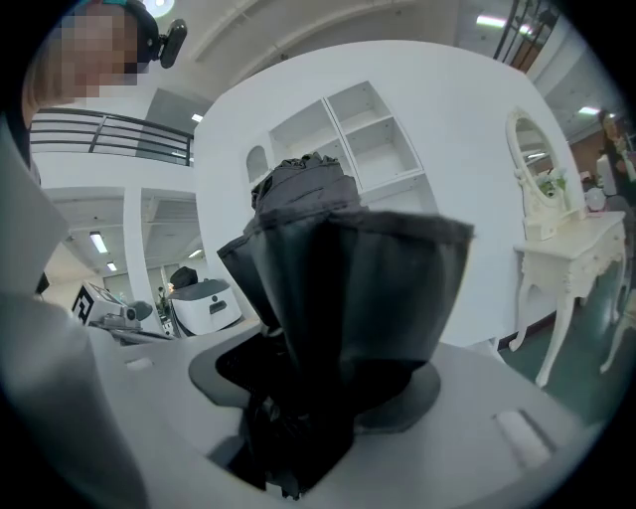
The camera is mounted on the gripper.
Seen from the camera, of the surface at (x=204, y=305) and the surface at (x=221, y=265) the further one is the surface at (x=221, y=265).
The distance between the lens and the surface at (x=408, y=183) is 62.8 centimeters.
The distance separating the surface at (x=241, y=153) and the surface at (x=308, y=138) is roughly 49.9 centimeters.
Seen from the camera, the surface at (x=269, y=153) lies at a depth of 80.7 centimeters.
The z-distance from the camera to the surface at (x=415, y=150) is 51.1 centimeters.
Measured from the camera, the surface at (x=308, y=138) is 95.1 centimeters away.
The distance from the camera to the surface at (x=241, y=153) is 91.6 centimeters.
